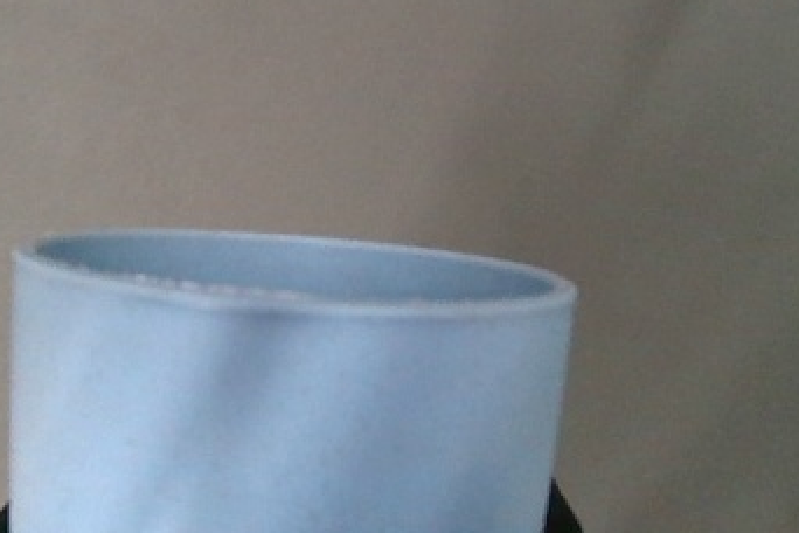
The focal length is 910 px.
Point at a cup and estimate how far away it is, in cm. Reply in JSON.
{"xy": [286, 440], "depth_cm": 8.9}
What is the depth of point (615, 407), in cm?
61.2
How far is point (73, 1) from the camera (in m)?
0.497
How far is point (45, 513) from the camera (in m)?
0.103
